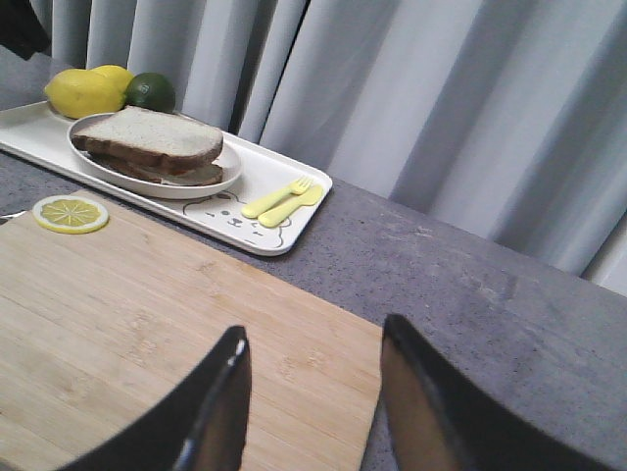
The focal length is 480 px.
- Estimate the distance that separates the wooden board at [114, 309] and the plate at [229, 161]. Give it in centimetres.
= 33
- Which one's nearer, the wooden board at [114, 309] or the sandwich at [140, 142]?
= wooden board
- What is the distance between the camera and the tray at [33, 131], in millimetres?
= 562
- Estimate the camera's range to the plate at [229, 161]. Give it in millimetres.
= 642
